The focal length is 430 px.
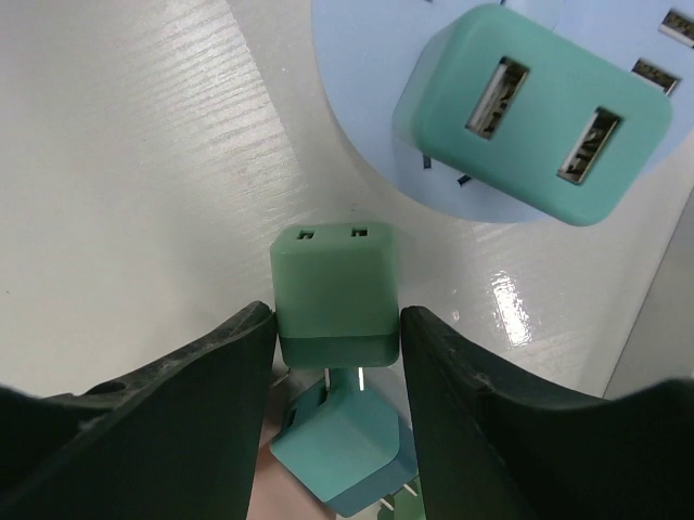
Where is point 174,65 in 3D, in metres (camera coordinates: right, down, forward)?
(-0.056, -0.062, 0.138)

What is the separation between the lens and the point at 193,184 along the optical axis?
15.1cm

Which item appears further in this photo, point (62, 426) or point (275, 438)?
point (275, 438)

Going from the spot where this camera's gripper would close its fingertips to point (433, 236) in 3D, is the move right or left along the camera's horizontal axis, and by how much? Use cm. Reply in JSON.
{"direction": "right", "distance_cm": 3.5}

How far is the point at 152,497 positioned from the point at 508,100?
0.082 metres

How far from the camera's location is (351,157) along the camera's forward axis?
14.5cm

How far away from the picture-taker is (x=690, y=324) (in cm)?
13.7

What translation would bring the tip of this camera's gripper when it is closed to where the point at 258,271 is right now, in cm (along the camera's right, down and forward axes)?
(-3.0, -1.3, 1.3)

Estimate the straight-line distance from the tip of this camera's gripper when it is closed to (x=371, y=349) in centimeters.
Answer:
2.0

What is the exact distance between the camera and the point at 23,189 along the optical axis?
6.12 inches

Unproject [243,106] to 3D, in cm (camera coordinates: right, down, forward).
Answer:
(-3.4, -5.0, 14.1)

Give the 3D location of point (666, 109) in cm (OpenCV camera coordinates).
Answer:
(5.2, -2.4, 6.7)

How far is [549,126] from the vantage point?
6.9cm

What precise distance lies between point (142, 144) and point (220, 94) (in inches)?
1.32

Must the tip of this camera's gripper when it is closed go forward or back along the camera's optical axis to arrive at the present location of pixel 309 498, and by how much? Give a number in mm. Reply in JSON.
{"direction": "forward", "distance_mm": 20}

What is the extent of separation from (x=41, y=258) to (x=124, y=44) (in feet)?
0.291

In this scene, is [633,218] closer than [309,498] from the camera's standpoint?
Yes

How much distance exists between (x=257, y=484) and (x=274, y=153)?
0.128 meters

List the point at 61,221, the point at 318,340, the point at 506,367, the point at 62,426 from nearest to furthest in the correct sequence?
the point at 62,426
the point at 506,367
the point at 318,340
the point at 61,221

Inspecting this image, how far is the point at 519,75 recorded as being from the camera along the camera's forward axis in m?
0.068

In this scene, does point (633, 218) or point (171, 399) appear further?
point (633, 218)

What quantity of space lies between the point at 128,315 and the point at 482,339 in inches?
5.60

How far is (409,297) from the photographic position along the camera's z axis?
16.2 centimetres

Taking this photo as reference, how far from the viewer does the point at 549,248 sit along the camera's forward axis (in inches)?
6.01

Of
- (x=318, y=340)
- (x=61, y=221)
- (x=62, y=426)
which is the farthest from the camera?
(x=61, y=221)

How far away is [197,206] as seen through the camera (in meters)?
0.154
